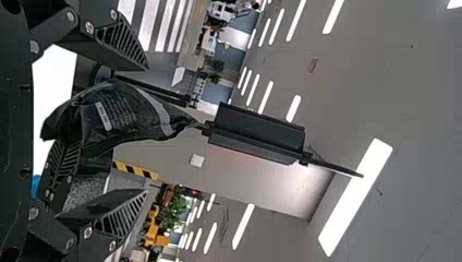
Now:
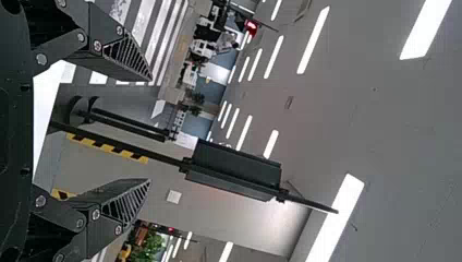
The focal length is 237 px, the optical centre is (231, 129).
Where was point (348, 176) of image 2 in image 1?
[375, 141]
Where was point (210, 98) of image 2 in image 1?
[230, 65]
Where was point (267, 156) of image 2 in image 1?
[289, 121]
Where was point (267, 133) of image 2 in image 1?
[289, 99]
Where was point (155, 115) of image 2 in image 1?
[175, 82]
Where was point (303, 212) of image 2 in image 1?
[326, 177]
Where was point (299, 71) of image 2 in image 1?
[324, 31]
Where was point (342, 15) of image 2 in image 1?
out of view
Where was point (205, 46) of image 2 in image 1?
[223, 8]
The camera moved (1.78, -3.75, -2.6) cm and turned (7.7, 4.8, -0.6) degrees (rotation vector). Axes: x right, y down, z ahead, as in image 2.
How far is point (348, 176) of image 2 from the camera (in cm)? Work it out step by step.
Match in image 1: (375, 141)
Lens distortion: small
Without the rotation = (375, 141) rotated by (-7.7, -4.8, 0.6) degrees = (351, 173)
Shift in x = 351 − 348 = 3 px, too small to triangulate
Depth by eye ≈ 229.6 cm
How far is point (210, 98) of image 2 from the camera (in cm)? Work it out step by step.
Match in image 1: (230, 65)
Lens distortion: small
Without the rotation = (230, 65) rotated by (-7.7, -4.8, 0.6) degrees = (211, 98)
Shift in x = 211 − 210 = 1 px, too small to triangulate
Depth by eye ≈ 1045.2 cm
